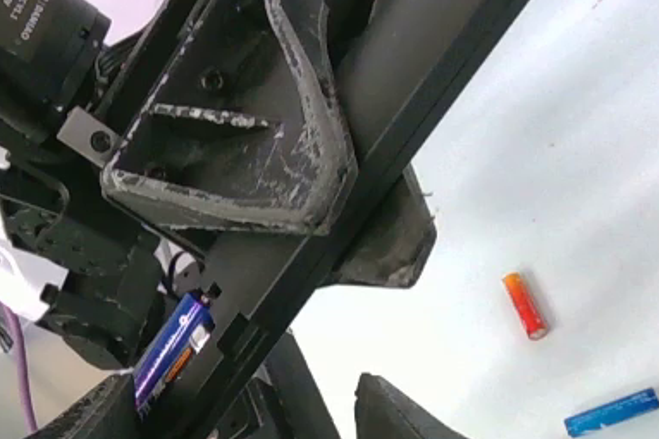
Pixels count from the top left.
To move the battery at (184, 333) toward the middle of the image, do I slide it right or left?
Answer: right
A horizontal line sweeps down the photo from the top edge. Which of the battery at (184, 333) or the small blue cylinder at (632, 405) does it touch first?
Answer: the battery
If you stood opposite the camera facing the lens, which side is the small blue cylinder at (632, 405) on, left or right?
Answer: left
If the robot grabbed the small blue cylinder at (632, 405) when it meant to grab the battery at (184, 333), did it err to the left or right?
Answer: right
